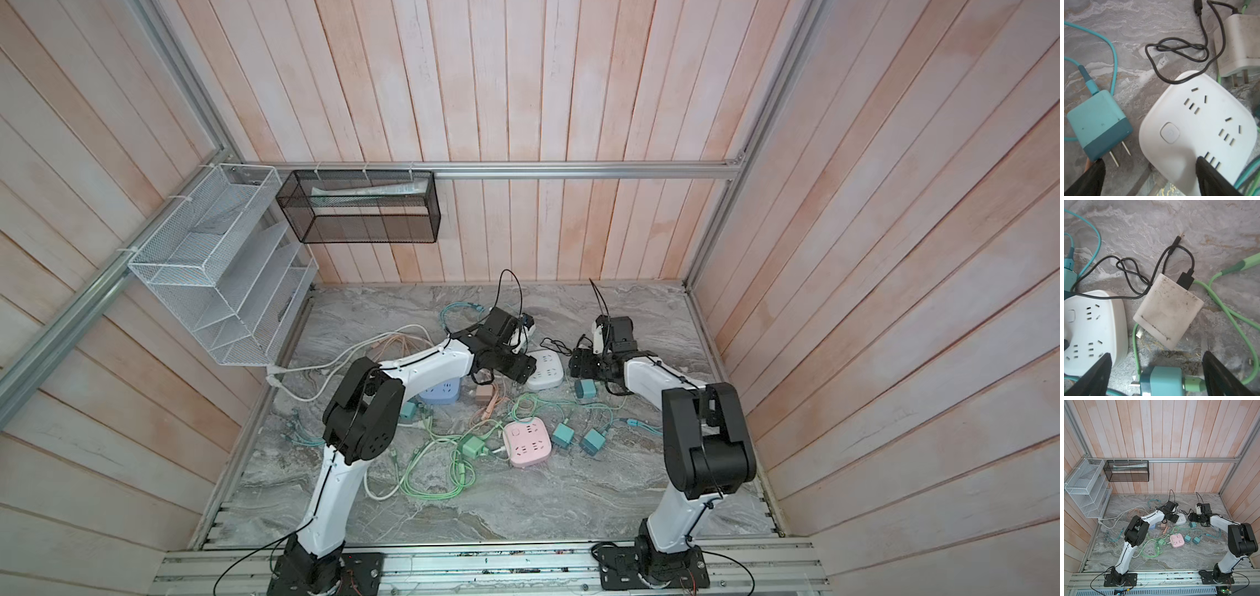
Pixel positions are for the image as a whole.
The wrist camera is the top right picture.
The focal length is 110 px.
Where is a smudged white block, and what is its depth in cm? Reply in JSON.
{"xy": [1245, 44], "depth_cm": 11.5}
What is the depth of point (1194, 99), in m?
0.106
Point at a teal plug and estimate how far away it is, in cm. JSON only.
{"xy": [1097, 123], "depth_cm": 9.2}
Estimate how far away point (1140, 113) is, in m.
0.130
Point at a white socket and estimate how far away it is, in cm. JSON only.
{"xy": [1198, 122], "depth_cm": 10.3}
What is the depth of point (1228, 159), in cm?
10.0
